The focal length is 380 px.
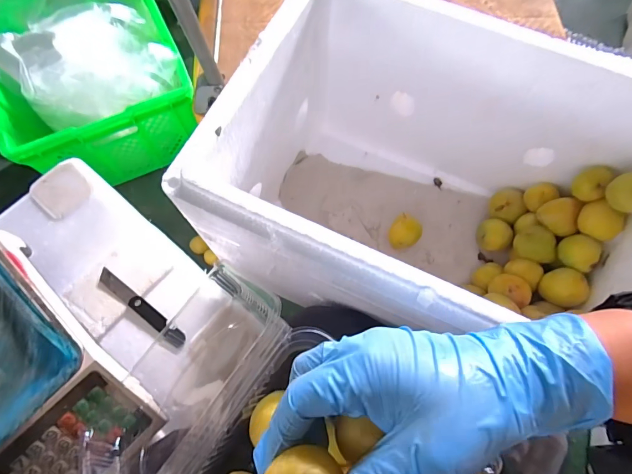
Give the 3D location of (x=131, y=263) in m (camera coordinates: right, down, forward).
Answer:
(-0.262, 0.037, 0.534)

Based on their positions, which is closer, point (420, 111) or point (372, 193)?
point (420, 111)

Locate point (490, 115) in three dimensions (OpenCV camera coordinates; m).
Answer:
(0.208, -0.145, 0.450)

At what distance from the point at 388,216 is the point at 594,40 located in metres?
1.056

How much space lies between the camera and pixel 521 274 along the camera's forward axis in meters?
0.458

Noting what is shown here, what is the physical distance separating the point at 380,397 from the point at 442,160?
457 mm

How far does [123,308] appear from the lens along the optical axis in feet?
1.670

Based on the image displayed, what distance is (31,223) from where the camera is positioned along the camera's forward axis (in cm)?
55.9

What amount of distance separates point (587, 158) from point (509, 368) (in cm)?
38.8

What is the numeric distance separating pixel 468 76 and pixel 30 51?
844 millimetres

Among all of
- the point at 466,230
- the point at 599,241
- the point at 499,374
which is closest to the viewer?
the point at 499,374

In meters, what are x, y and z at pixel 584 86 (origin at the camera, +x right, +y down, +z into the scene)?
(0.261, -0.146, 0.367)

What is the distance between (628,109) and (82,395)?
0.633m

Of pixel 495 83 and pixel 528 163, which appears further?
pixel 528 163

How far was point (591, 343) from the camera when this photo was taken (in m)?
0.177

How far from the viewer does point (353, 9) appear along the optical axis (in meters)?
0.405

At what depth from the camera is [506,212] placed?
52.1cm

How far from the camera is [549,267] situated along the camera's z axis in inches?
18.89

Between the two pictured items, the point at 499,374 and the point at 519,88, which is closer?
the point at 499,374

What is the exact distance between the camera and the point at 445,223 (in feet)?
1.821

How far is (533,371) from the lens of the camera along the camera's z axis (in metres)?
0.173

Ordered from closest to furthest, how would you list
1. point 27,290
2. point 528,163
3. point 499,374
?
point 499,374, point 27,290, point 528,163

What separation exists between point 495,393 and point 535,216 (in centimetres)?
39.5
